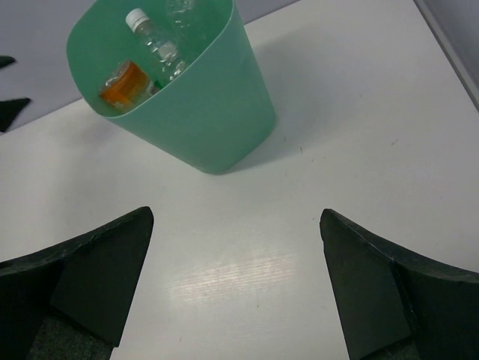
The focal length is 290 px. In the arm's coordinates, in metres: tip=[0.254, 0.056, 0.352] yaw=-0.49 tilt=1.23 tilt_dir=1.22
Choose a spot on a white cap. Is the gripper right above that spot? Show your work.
White cap: at (135, 16)
Where the gripper would land: (321, 258)
Error right in the picture ≈ -0.202 m
Error up in the picture ≈ 0.315 m
Picture right, in the arm's axes = (cos(yaw), sin(yaw)) = (cos(-0.49), sin(-0.49)) = (0.882, -0.471)
Picture up, in the arm's axes = (-sin(yaw), cos(yaw)) = (0.471, 0.882)
Move = error right · picture right + error up · picture up = -0.202 · (0.882, -0.471) + 0.315 · (0.471, 0.882) = (-0.030, 0.373) m
New position = tip + move = (0.254, 0.056) + (-0.030, 0.373) = (0.224, 0.429) m
Length of the move = √((-0.030)² + 0.373²) = 0.374 m
Lined up (within 0.02 m)? 0.374 ≥ 0.02, so no
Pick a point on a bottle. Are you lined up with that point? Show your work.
Bottle: at (160, 44)
Where the gripper would land: (321, 258)
Error right in the picture ≈ -0.200 m
Error up in the picture ≈ 0.314 m
Picture right, in the arm's axes = (cos(yaw), sin(yaw)) = (cos(-0.49), sin(-0.49)) = (0.882, -0.471)
Picture up, in the arm's axes = (-sin(yaw), cos(yaw)) = (0.471, 0.882)
Move = error right · picture right + error up · picture up = -0.200 · (0.882, -0.471) + 0.314 · (0.471, 0.882) = (-0.029, 0.371) m
New position = tip + move = (0.254, 0.056) + (-0.029, 0.371) = (0.225, 0.427) m
Length of the move = √((-0.029)² + 0.371²) = 0.372 m
Lined up (within 0.02 m)? 0.372 ≥ 0.02, so no
